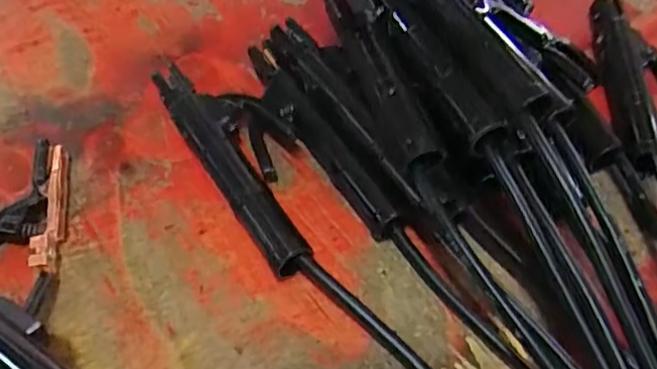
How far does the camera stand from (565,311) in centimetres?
37.3

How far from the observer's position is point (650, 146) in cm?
43.2

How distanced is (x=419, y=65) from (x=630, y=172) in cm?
17.0

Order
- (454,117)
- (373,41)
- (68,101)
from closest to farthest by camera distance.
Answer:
(454,117), (373,41), (68,101)

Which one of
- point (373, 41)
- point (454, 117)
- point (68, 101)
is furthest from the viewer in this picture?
point (68, 101)

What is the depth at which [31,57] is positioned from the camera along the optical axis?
0.488 meters

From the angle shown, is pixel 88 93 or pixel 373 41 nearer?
pixel 373 41

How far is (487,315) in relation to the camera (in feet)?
1.245

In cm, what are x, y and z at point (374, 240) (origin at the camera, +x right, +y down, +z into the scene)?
(3.1, 3.8, 40.8)

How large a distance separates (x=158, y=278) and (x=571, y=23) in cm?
42.5

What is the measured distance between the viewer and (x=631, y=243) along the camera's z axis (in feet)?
1.372

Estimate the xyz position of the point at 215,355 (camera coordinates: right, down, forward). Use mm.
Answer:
(-67, 101, 354)

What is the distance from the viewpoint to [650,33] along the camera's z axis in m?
0.551

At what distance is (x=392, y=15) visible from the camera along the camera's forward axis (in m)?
0.416

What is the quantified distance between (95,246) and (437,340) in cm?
22.8

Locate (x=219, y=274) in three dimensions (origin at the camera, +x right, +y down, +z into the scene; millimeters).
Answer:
(-70, 58, 384)

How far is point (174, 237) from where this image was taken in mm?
398

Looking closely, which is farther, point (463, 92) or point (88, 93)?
point (88, 93)

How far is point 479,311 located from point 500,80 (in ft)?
0.478

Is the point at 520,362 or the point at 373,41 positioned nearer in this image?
the point at 520,362

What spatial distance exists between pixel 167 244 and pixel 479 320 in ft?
0.683

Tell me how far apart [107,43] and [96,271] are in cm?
21.4

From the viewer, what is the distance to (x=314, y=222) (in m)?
0.412
